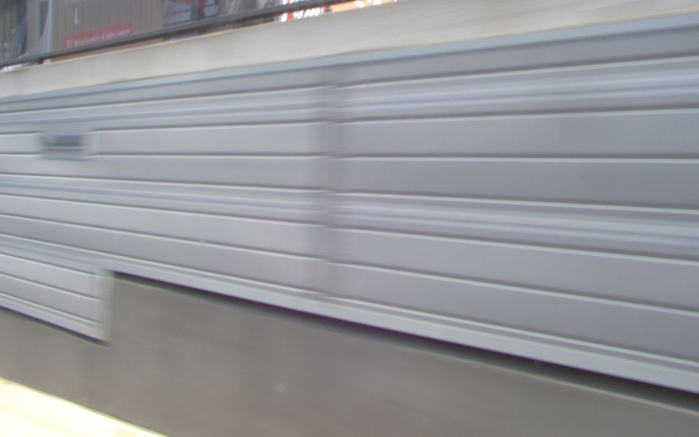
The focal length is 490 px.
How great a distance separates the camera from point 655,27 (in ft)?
5.68

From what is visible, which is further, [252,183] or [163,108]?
[163,108]

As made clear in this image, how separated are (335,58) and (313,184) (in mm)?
625

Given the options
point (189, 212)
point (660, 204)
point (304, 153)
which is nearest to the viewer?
point (660, 204)

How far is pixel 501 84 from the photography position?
201 cm

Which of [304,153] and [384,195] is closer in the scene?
[384,195]

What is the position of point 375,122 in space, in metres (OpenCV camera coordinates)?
(0.12, -0.44, 2.33)

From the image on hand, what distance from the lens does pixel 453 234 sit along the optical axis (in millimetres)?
2141

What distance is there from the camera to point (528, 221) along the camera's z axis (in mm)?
1973

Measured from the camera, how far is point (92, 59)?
12.0 feet

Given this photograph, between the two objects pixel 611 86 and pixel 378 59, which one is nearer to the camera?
pixel 611 86

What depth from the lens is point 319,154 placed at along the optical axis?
2504mm

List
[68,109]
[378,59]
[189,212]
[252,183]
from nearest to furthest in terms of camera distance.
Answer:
[378,59], [252,183], [189,212], [68,109]

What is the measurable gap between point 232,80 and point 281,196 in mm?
738

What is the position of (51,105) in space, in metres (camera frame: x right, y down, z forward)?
(-2.35, -0.86, 3.89)

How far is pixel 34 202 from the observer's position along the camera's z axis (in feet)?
13.3

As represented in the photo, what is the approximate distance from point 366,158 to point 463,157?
48 cm

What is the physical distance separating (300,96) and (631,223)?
5.32 feet

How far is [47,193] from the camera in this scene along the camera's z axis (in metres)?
3.93

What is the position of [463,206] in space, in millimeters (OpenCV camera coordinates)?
(489, -52, 2114)

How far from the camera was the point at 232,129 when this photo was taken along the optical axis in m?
2.85

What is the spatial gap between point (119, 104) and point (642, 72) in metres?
3.13

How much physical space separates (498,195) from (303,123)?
1087 mm
